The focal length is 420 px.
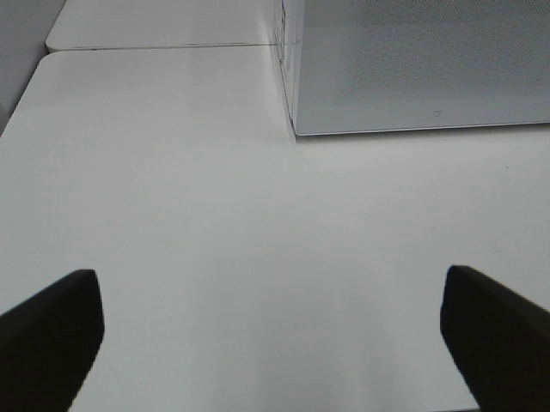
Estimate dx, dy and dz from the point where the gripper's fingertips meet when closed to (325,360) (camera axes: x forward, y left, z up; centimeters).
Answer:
(22.2, -4.2, -10.7)

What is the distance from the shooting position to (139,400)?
0.322 metres

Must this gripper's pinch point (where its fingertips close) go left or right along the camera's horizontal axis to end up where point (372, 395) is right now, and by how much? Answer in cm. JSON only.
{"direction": "right", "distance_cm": 7.5}

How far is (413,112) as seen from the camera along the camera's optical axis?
19.89 inches

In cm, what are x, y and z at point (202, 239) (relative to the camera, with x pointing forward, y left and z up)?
(42.4, 7.1, -5.3)

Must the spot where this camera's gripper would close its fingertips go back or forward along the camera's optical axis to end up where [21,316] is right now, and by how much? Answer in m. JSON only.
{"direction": "back", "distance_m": 0.031}

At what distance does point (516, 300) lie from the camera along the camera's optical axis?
0.097m

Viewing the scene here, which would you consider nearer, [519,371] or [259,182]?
[519,371]

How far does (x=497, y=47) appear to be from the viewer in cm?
45.2

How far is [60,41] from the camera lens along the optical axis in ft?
2.250

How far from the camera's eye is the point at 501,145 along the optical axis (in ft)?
1.700

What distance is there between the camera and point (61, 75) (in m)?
0.622

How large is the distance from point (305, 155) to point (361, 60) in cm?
12.5

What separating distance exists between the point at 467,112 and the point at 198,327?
394mm

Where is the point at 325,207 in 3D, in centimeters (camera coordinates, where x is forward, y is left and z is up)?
(45.3, -5.5, -2.1)

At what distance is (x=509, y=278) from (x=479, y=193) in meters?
0.105

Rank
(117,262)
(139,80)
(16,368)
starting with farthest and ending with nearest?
(139,80), (117,262), (16,368)

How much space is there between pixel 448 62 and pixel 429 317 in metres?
0.268

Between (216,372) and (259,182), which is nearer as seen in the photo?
(216,372)

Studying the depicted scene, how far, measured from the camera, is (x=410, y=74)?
1.526 ft

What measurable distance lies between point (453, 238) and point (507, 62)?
20.6 cm

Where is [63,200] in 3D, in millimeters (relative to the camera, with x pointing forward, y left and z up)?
(459, 226, -14)

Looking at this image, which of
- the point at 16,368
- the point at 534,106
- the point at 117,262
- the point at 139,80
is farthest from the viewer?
the point at 139,80

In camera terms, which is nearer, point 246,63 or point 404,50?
point 404,50

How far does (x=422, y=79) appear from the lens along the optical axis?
1.547 feet

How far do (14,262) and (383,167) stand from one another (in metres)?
0.395

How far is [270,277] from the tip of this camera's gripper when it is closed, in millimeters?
279
